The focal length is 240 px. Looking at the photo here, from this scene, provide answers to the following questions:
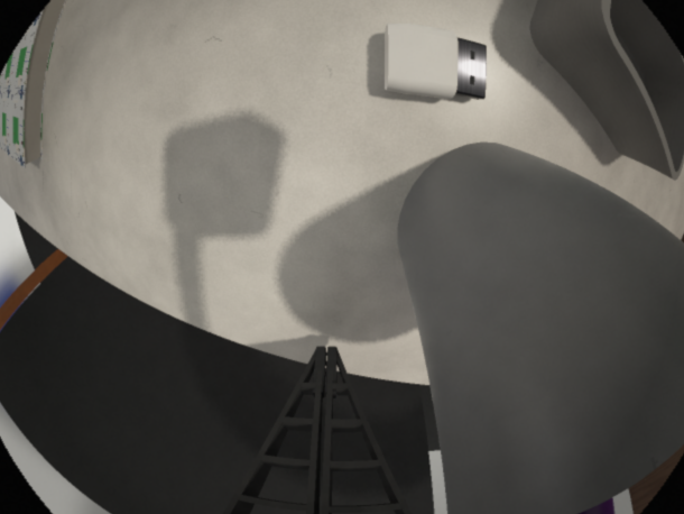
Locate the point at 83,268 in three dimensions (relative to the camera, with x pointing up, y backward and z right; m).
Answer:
(-0.034, -0.404, -0.727)

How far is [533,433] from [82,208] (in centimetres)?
21.1

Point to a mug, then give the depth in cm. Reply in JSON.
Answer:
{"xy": [546, 333], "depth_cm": 2.1}

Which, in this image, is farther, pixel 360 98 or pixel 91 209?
pixel 91 209

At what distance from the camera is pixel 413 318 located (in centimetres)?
11.9

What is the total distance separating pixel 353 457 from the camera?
0.356 metres

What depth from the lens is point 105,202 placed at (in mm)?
89

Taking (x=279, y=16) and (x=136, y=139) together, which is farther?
(x=136, y=139)

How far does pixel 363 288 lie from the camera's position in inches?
4.32

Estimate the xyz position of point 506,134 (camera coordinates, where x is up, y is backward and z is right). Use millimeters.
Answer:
(45, -67, 60)

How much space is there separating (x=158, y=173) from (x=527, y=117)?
15.3 centimetres

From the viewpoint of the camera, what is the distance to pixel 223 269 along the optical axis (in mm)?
108

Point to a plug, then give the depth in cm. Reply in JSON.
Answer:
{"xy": [433, 63], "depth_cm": 5.0}

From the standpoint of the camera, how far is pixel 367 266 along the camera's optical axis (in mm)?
103

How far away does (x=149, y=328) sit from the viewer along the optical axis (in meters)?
0.407

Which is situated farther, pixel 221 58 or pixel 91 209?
pixel 91 209

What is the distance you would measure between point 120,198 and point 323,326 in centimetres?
13.2

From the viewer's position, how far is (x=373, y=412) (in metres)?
0.453

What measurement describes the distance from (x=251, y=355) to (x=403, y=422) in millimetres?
369
